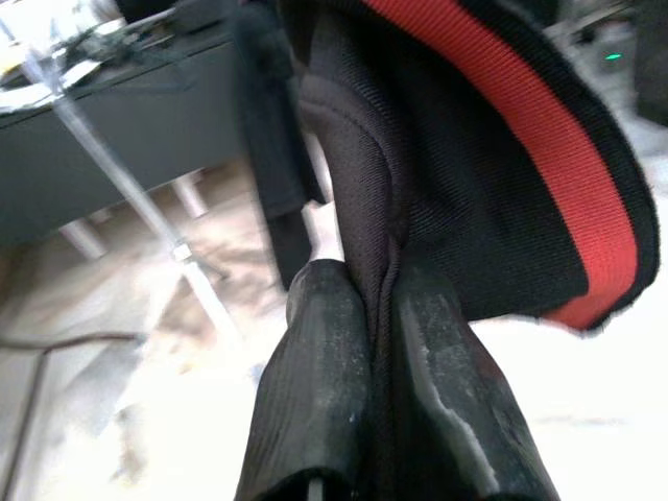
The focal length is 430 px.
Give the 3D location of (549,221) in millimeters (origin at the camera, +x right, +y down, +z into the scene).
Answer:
(47, -6, 92)

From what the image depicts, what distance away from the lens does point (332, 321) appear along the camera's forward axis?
66 mm

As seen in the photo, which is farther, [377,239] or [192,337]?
[192,337]

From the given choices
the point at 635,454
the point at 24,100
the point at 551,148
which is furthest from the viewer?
the point at 24,100

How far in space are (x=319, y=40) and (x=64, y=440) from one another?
1156 mm

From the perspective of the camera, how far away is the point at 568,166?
83mm

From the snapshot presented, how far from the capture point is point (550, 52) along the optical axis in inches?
2.82

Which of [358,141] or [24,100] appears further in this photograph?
[24,100]

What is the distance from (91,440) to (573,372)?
102.7 cm

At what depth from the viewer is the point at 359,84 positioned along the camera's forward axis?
0.289 ft

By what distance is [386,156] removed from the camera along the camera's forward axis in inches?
3.33

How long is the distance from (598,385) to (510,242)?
84.7cm

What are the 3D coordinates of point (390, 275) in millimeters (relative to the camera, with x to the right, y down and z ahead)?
(10, 5, 78)

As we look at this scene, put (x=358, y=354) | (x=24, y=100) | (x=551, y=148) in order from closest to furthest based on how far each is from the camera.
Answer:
(x=358, y=354)
(x=551, y=148)
(x=24, y=100)

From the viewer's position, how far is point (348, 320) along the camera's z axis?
6.7 centimetres

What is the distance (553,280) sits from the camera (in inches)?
3.79

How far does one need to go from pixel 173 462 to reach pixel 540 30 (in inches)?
38.91

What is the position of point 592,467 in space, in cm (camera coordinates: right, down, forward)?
(42.4, 36.5, 69.3)

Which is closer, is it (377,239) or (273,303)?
(377,239)

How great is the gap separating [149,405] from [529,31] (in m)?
1.076

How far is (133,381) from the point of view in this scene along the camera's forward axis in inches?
39.94

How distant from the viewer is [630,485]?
667mm

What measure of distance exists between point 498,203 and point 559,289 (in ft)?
0.080
